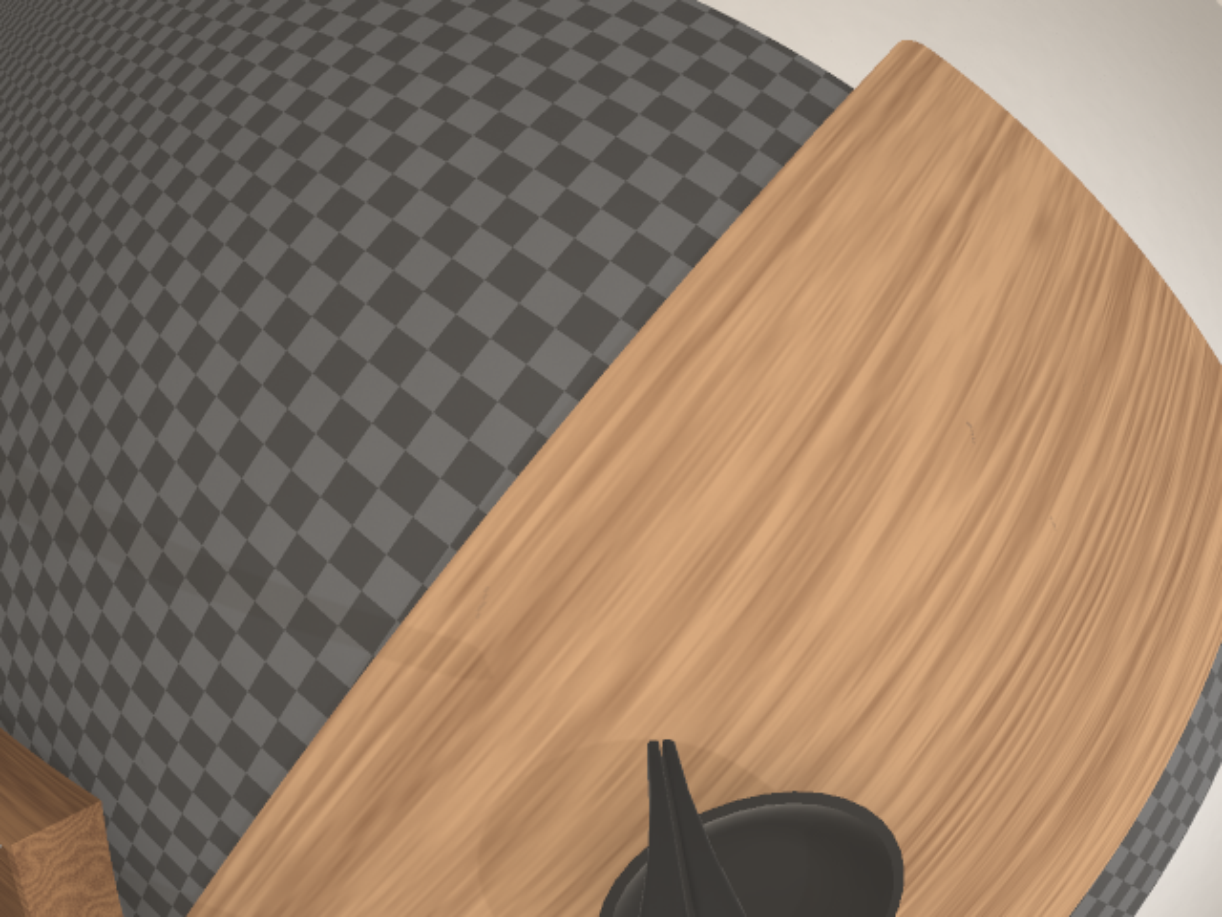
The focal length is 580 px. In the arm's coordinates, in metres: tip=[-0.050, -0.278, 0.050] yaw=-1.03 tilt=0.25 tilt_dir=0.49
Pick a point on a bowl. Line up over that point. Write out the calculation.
Bowl: pixel (791, 858)
Spot straight below the gripper: (650, 719)
Offset right in the image ≈ 0.034 m
Offset up in the image ≈ -0.040 m
Image right, in the arm's axes = (cos(yaw), sin(yaw)) = (cos(-1.03), sin(-1.03)) = (0.515, -0.857)
Image up, in the arm's axes = (-sin(yaw), cos(yaw)) = (0.857, 0.515)
Move = offset right × image right + offset up × image up = 0.034 × (0.515, -0.857) + (-0.040) × (0.857, 0.515) = (-0.017, -0.050) m
New position = tip + move = (-0.050, -0.278) + (-0.017, -0.050) = (-0.067, -0.328) m
Length of the move = √((-0.017)² + (-0.050)²) = 0.053 m
Lined up before moving (within 0.02 m)? 0.053 ≥ 0.02, so no
